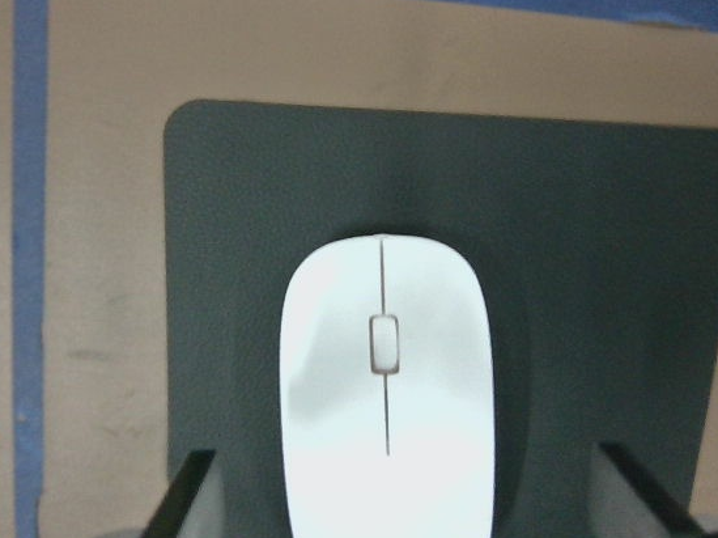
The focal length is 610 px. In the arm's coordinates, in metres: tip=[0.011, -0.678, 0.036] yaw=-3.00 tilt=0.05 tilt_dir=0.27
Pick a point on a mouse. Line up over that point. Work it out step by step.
Mouse: pixel (387, 386)
Where the gripper would land: (401, 453)
Gap right in the image: about -0.003 m
Gap up in the image: about 0.019 m
Image right, in the arm's axes = (cos(yaw), sin(yaw)) = (cos(-3.00), sin(-3.00)) = (-0.990, -0.141)
Image up, in the arm's axes = (-sin(yaw), cos(yaw)) = (0.141, -0.990)
Move = gap right * image right + gap up * image up = -0.003 * (-0.990, -0.141) + 0.019 * (0.141, -0.990) = (0.006, -0.018) m
Target = tip + move = (0.011, -0.678) + (0.006, -0.018) = (0.017, -0.696) m
Length of the move = sqrt(0.006^2 + (-0.018)^2) = 0.019 m
Lined up before moving (within 0.02 m)? 0.019 < 0.02, so yes
